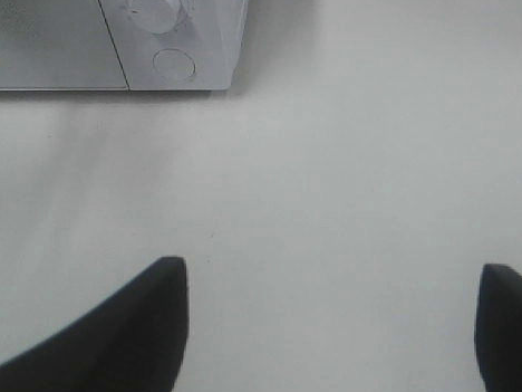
From the wrist cam's point of view, where is the microwave located at (48, 19) relative to the gripper's aim, horizontally and vertically?
(a) right: 0.228 meters, up: 0.011 meters
(b) left: 0.228 meters, up: 0.011 meters
b

Along the approach direction, how far must the gripper still advance to reach the microwave located at (48, 19)?
(a) 3.452 meters
(b) 0.782 meters
(c) 0.372 meters
(d) 1.643 meters
c

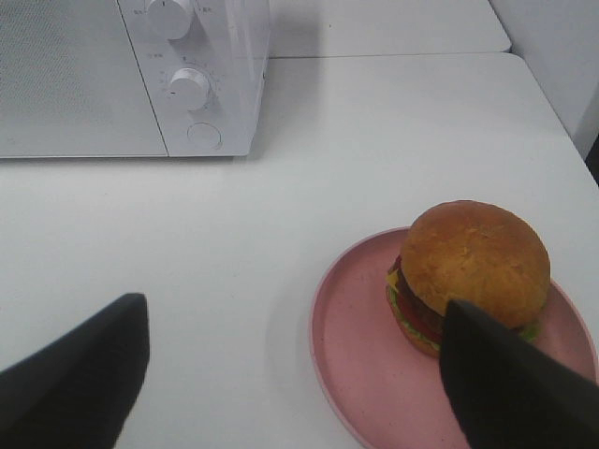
Along the approach direction, how far must the gripper still advance to reach the domed golden burger located at (473, 263)?
(a) 0.163 meters
(b) 0.091 meters
(c) 0.293 meters
(d) 0.051 meters
a

